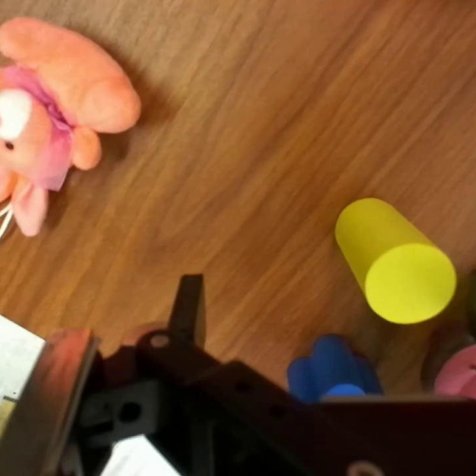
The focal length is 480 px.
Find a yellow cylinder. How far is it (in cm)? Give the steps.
Location: (402, 268)
Opposite edges: (363, 292), (419, 231)
Size in the image = sqrt((419 - 363)**2 + (292 - 231)**2) = 83 px
True size ~ 2.8 cm
Distance from the camera = focal length * true size / size in the image = 480 * 2.8 / 83 = 16.2 cm
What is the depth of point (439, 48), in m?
0.195
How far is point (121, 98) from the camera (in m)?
0.174
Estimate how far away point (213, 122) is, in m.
0.207
